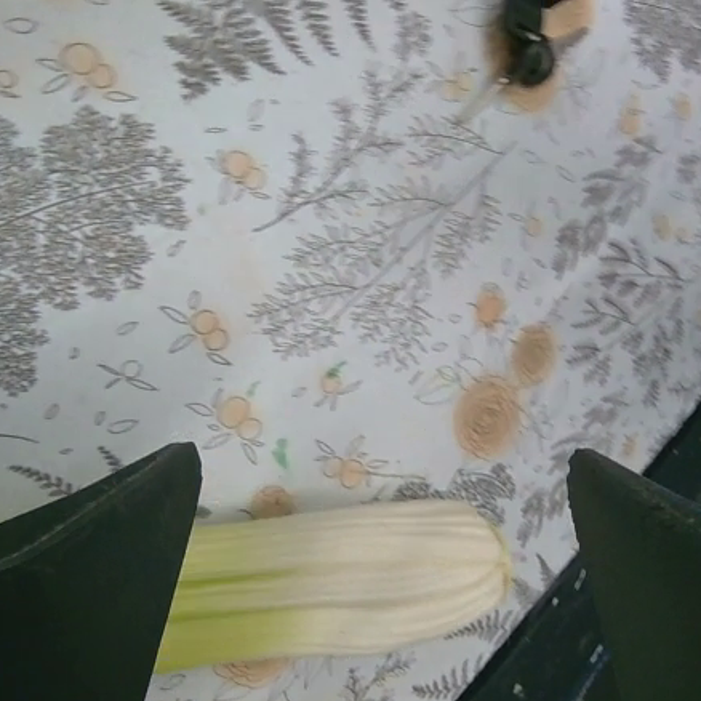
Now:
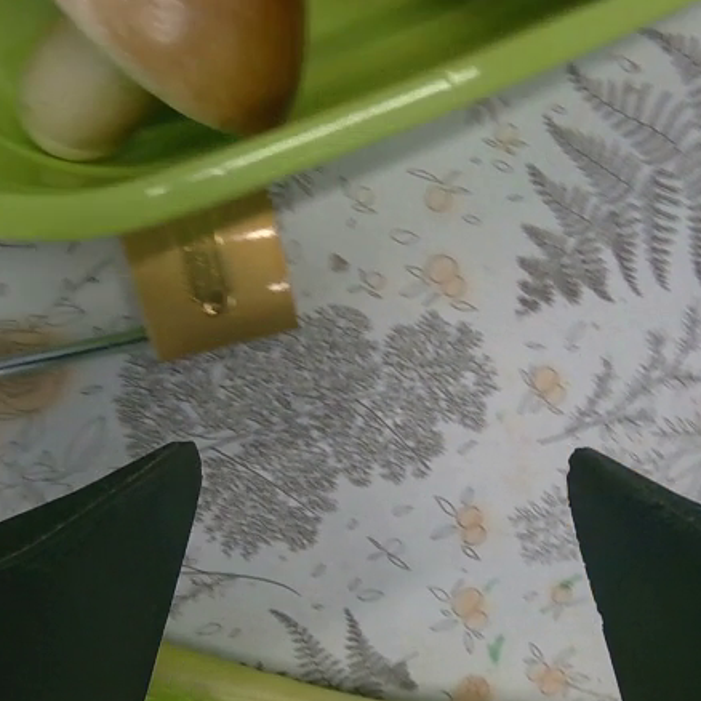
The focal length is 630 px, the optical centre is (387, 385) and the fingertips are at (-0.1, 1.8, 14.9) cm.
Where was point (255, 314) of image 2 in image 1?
out of view
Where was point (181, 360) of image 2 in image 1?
out of view
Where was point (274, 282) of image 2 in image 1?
out of view
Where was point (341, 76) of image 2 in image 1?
out of view
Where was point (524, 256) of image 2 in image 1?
[171, 36]
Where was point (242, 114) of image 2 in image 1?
out of view
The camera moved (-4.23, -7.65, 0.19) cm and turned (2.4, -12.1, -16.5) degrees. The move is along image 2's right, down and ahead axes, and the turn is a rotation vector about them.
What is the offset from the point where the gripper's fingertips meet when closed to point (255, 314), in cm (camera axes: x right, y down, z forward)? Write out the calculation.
Same point in image 1: out of view, so can't triangulate
Depth ≈ 19.4 cm
Right of the camera = (x - centre x) · depth / focal length = (255 - 387) · 19.4 / 630 = -4.1 cm
Down from the camera = (y - centre y) · depth / focal length = (314 - 385) · 19.4 / 630 = -2.2 cm
Offset = (right, down, depth) - fingertips = (-4.1, -2.2, 19.4) - (-0.1, 1.8, 14.9) = (-4.0, -4.0, 4.5) cm
Between the fingers? no
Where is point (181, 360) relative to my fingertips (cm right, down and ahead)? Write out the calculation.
Same point in image 1: out of view, so can't triangulate
Depth ≈ 20.5 cm
Right of the camera = (x - centre x) · depth / focal length = (181 - 387) · 20.5 / 630 = -6.7 cm
Down from the camera = (y - centre y) · depth / focal length = (360 - 385) · 20.5 / 630 = -0.8 cm
Offset = (right, down, depth) - fingertips = (-6.7, -0.8, 20.5) - (-0.1, 1.8, 14.9) = (-6.6, -2.6, 5.6) cm
Between the fingers? no
